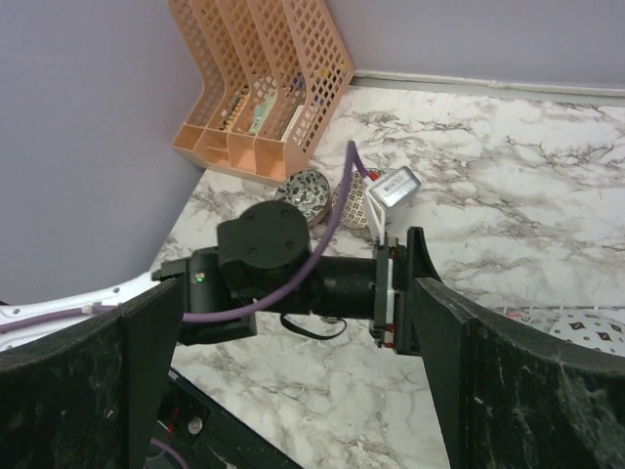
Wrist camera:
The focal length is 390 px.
**depth of the spot at (340, 341)
I need it in inches.**
25 inches

**Which is closer to where the photo was taken from, the spot at (361, 449) or the spot at (69, 250)?**
the spot at (361, 449)

**Find the depth of the spot at (352, 217). I need it in inches.**
27 inches

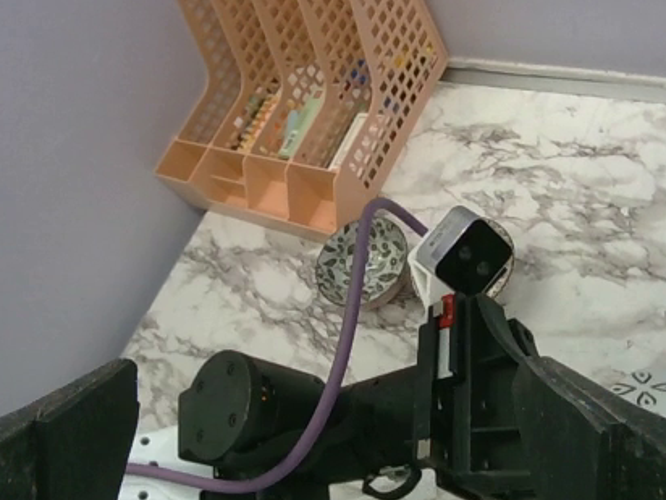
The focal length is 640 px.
**depth of the spot at (10, 494)
I need it in inches.**
4 inches

**Which is closer to where the photo was taken from, the spot at (238, 461) or the spot at (595, 180)?**
the spot at (238, 461)

**Find the depth of the spot at (369, 358). I need it in inches.**
29 inches

